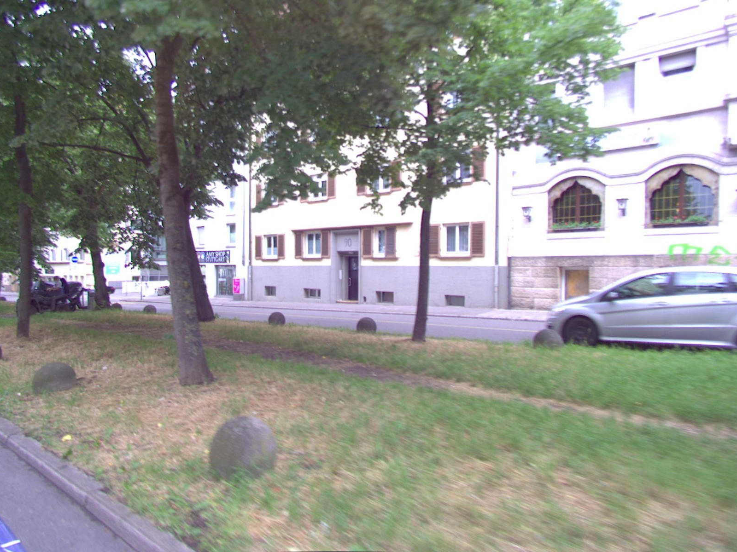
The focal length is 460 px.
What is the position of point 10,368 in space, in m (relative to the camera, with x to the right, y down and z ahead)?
(-5.54, 1.40, 6.78)

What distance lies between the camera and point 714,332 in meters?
8.38

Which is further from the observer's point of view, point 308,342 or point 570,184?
point 570,184

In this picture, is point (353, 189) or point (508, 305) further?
point (353, 189)

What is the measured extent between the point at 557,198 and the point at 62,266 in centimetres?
4916

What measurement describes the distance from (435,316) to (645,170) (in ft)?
27.0

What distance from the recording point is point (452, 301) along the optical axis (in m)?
20.3

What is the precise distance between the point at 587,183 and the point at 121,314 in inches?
673

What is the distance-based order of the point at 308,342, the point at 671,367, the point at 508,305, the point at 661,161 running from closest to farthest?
the point at 671,367 < the point at 308,342 < the point at 661,161 < the point at 508,305

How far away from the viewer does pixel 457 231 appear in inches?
777

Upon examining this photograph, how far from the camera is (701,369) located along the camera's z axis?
5345mm

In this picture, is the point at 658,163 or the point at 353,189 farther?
the point at 353,189

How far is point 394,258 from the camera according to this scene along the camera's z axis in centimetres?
2131

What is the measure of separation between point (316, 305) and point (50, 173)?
1380cm

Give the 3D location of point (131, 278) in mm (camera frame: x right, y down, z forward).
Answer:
(-24405, 251, 45918)

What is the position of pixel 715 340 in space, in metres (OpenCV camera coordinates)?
(6.01, 1.09, 8.43)

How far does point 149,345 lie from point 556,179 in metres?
14.7

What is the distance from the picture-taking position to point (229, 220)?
1142 inches

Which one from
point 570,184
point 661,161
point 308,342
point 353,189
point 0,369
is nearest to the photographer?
point 0,369

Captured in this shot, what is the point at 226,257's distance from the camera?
2919 cm

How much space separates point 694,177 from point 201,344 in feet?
50.3

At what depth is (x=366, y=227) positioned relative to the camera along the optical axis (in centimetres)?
2226

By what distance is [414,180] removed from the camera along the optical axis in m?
8.29
